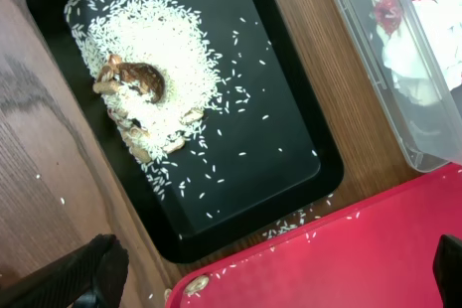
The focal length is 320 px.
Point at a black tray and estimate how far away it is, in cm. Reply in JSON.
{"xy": [276, 181], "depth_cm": 34.0}
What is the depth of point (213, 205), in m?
0.329
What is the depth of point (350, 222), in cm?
36.0
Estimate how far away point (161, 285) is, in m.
0.328
